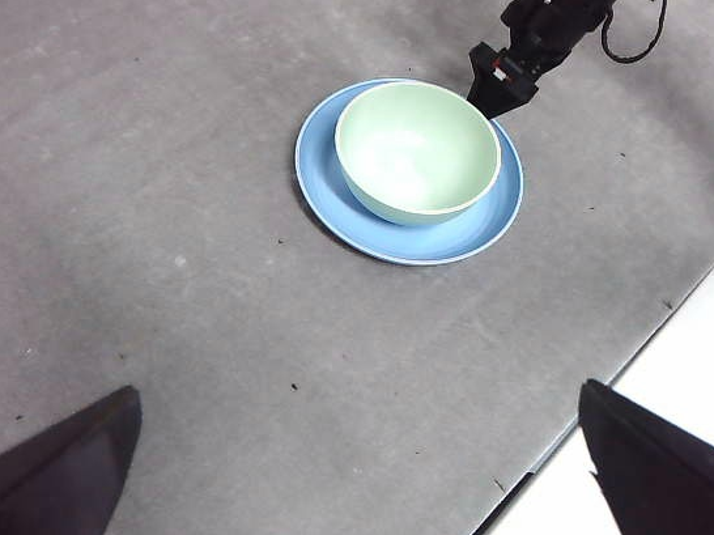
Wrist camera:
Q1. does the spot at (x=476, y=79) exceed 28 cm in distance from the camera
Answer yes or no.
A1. Yes

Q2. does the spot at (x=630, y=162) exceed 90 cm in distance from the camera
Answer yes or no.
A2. No

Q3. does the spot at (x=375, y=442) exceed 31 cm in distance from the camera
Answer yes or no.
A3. Yes

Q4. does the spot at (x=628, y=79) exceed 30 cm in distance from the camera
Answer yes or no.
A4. Yes

